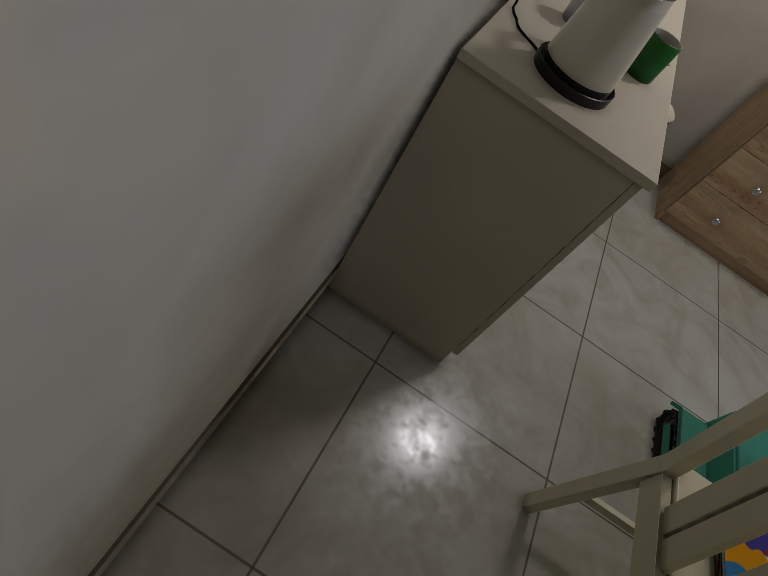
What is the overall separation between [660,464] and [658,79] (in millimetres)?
894

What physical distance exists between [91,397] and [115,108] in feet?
0.870

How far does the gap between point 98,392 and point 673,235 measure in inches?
107.27

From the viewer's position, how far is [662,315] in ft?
7.129

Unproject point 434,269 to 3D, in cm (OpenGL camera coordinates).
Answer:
(13.0, 4.8, -136.0)

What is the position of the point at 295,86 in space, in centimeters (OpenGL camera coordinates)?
(-6.4, 14.5, -38.2)

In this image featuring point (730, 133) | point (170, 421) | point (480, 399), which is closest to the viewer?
point (170, 421)

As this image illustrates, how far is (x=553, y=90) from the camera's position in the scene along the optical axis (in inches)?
40.08

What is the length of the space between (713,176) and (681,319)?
668 millimetres

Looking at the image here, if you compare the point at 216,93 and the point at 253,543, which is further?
the point at 253,543

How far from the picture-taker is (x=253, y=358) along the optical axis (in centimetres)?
114.8

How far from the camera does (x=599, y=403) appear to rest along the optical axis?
1.762 metres

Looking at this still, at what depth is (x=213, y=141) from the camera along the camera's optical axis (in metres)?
0.317

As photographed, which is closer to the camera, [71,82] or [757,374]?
[71,82]

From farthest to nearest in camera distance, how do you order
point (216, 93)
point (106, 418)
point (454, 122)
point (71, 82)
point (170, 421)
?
point (454, 122) → point (170, 421) → point (106, 418) → point (216, 93) → point (71, 82)

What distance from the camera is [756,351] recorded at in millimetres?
2298

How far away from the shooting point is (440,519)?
1329mm

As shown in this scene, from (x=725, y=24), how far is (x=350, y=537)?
2579 mm

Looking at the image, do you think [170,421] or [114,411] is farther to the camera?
[170,421]

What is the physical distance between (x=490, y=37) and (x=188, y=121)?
3.007 ft

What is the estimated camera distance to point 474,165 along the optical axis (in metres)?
1.120

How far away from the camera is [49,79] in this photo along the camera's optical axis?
0.177 metres

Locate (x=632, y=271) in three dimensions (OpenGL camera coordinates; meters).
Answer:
(1.063, 0.071, -2.262)
